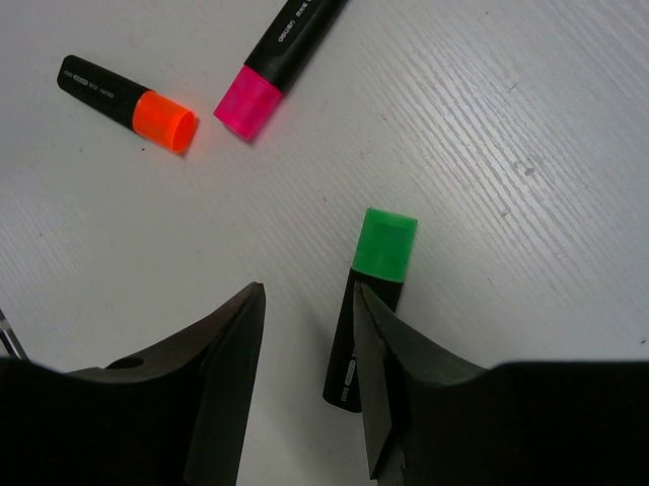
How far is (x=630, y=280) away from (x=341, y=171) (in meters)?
0.145

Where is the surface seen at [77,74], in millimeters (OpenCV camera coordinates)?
(-157, -111, 249)

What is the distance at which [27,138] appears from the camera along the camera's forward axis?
280mm

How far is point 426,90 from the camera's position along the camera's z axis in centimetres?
19.9

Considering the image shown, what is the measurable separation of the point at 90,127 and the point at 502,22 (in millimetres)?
254

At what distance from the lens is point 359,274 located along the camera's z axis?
0.650 ft

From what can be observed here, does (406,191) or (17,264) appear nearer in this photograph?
(406,191)

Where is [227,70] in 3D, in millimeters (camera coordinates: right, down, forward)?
(-57, -105, 231)

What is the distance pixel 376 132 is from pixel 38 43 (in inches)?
9.86

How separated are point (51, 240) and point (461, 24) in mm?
293

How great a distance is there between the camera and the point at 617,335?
0.178 metres

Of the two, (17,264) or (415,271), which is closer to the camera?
(415,271)

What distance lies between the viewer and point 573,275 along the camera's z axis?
183 millimetres

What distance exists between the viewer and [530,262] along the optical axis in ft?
0.616

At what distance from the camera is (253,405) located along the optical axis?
236mm

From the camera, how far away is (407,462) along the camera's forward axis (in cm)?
6.7

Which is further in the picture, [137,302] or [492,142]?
[137,302]
